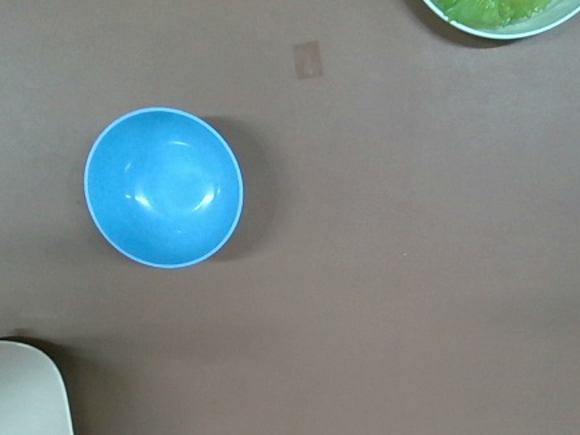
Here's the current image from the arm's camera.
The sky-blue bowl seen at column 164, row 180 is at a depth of 47.8 cm.
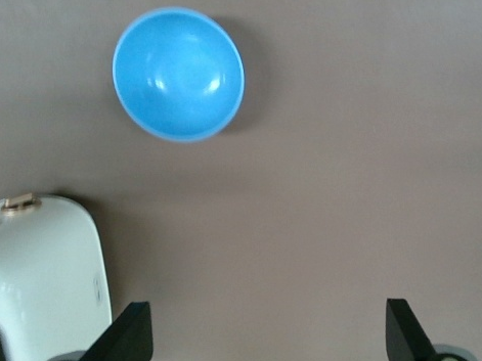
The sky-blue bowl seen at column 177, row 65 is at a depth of 44.6 cm.
